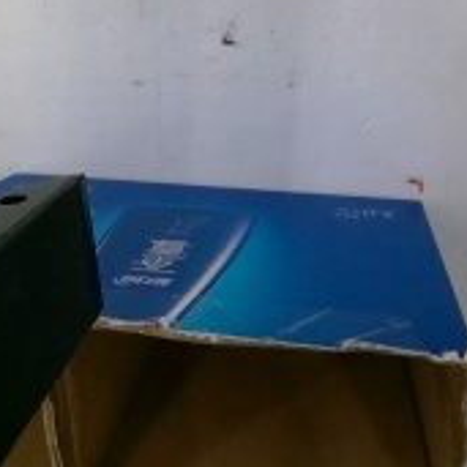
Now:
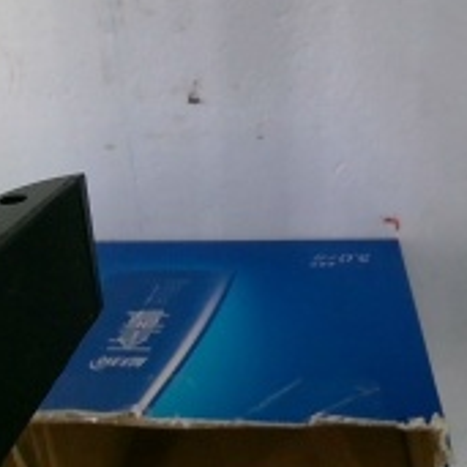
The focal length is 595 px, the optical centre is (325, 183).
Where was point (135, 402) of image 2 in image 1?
[162, 315]
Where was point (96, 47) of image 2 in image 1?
out of view
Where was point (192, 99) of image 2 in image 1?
[226, 41]
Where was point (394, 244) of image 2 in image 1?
[418, 205]
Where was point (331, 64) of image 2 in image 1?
[370, 15]
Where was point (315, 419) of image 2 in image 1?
[347, 344]
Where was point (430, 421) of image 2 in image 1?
[463, 356]
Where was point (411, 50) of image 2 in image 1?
[451, 8]
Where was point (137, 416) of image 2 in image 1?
[165, 327]
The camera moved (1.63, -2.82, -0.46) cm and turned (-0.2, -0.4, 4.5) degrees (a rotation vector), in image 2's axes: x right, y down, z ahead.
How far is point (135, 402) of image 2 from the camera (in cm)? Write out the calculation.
Same point in image 1: (162, 315)
Lens distortion: small
Corrected for the turn = (162, 315) rotated by (0.2, 0.4, -4.5) degrees = (177, 325)
Shift in y = 325 - 402 = -77 px
Pixels from centre = 325 - 183 = 142 px
Depth = (focal length × move down - pixels from centre × move ahead) / shift = (595 × (-2.82) - 142 × (-0.46)) / (-77) = (-1677.9 - (-65.32)) / (-77) = -1612.58 / (-77) = 20.9 cm
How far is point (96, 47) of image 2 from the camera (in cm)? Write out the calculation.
Same point in image 1: out of view, so can't triangulate
Estimated depth ≈ 32.5 cm
